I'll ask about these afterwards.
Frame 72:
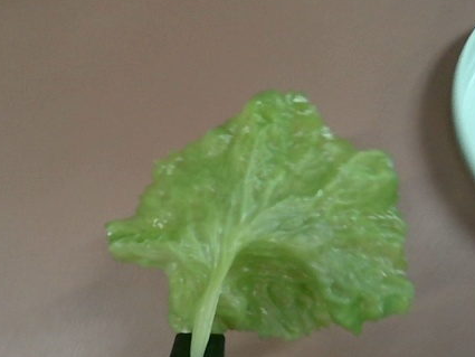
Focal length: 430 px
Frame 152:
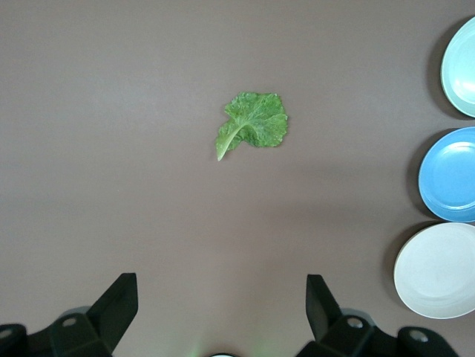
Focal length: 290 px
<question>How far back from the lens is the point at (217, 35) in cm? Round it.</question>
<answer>It's 57 centimeters away.</answer>
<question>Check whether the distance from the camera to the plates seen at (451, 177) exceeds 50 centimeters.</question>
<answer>yes</answer>
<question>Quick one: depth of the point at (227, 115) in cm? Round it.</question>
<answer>About 59 centimeters.</answer>
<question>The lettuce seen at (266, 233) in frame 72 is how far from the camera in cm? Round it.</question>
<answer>It's about 17 centimeters away.</answer>
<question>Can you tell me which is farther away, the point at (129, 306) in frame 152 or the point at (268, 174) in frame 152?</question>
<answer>The point at (268, 174) in frame 152 sits farther back.</answer>
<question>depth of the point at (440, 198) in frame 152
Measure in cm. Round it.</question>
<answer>60 centimeters or so.</answer>
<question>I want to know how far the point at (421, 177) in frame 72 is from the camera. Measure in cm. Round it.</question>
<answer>29 centimeters.</answer>
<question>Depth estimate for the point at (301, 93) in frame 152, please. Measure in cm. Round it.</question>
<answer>Approximately 58 centimeters.</answer>
